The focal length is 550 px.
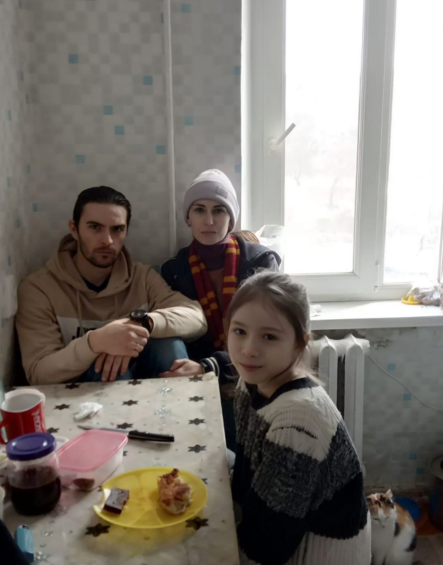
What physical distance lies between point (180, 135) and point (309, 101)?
23.7 inches

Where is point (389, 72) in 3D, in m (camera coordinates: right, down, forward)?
(0.66, -0.83, 2.19)

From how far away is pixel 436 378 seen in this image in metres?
2.24

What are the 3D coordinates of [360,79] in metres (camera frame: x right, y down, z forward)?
(0.55, -0.81, 2.20)

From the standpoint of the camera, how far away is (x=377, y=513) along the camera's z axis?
1.79 m

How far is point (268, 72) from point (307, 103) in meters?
0.19

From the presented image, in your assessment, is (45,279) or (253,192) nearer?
(45,279)

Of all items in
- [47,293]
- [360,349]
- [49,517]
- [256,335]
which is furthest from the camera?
[360,349]

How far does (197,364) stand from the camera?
5.30 feet

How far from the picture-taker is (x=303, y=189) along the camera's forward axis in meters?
2.29

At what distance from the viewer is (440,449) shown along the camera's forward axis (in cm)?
229

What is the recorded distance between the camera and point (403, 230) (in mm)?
2344

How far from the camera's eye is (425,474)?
231 centimetres

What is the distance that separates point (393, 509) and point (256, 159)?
1.39 meters

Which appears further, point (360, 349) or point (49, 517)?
point (360, 349)

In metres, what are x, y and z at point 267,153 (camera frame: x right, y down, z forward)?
(0.19, -0.52, 2.24)

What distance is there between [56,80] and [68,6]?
0.78ft

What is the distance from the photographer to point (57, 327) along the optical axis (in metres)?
1.69

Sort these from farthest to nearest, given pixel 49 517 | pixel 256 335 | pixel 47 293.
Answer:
pixel 47 293 → pixel 256 335 → pixel 49 517

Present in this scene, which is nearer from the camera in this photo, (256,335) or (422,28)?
(256,335)

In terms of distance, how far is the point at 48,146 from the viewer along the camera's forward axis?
6.30 ft

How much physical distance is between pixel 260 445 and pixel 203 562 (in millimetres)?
293

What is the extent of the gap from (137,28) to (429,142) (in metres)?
1.23
